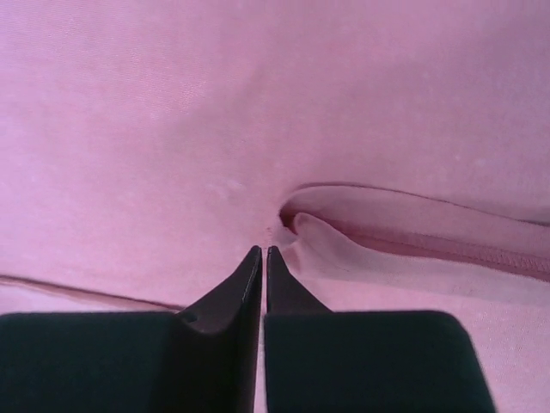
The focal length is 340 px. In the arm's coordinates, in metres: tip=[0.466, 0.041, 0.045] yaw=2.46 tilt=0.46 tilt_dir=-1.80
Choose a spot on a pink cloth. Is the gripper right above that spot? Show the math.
Pink cloth: at (165, 124)
Going straight down, the gripper lands at: (277, 220)
Error right in the image: about -0.055 m
Error up in the image: about 0.048 m
Image right, in the arm's axes = (cos(yaw), sin(yaw)) = (cos(2.46), sin(2.46)) = (-0.777, 0.630)
Image up, in the arm's axes = (-sin(yaw), cos(yaw)) = (-0.630, -0.777)
Move = error right * image right + error up * image up = -0.055 * (-0.777, 0.630) + 0.048 * (-0.630, -0.777) = (0.012, -0.072) m
Target = tip + move = (0.466, 0.041) + (0.012, -0.072) = (0.478, -0.031) m
Distance to move = sqrt(0.012^2 + (-0.072)^2) = 0.073 m
Lined up (within 0.02 m)? 0.073 >= 0.02, so no
